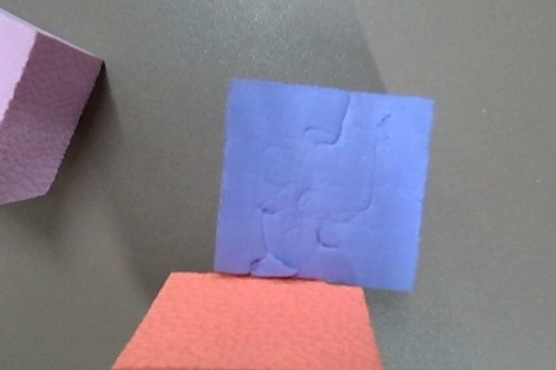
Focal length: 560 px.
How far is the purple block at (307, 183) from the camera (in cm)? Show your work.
Real size ≈ 6.2 cm
Edge pixels: (222, 175), (425, 196)
Size in the image = sqrt((425 - 222)^2 + (196 - 175)^2) = 204 px
Distance = focal length * real size / size in the image = 560 * 6.2 / 204 = 17.0 cm
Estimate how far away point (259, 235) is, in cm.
16.9
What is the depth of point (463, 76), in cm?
22.3
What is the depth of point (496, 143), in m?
0.23
